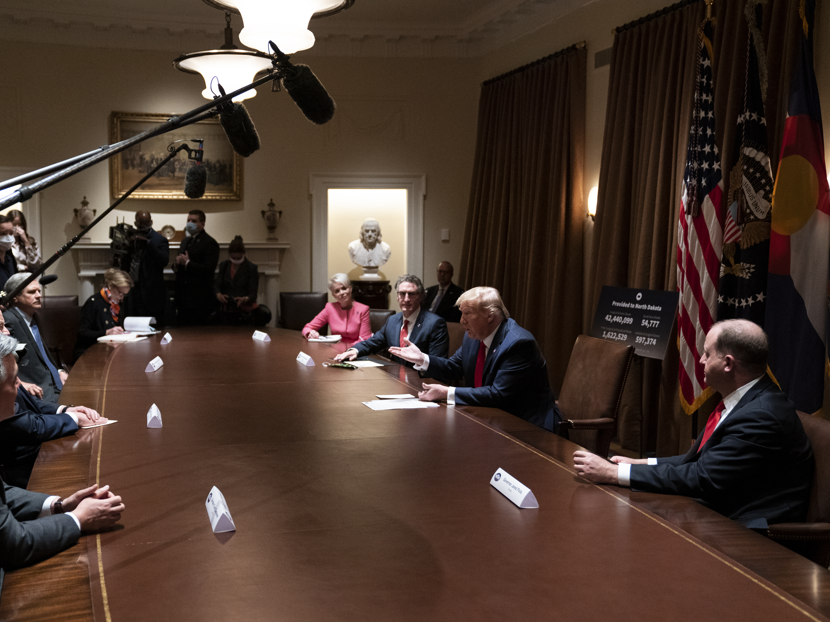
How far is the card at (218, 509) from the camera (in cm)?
283.4
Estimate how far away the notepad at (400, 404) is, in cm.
458.6
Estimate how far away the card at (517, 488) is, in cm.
291.9
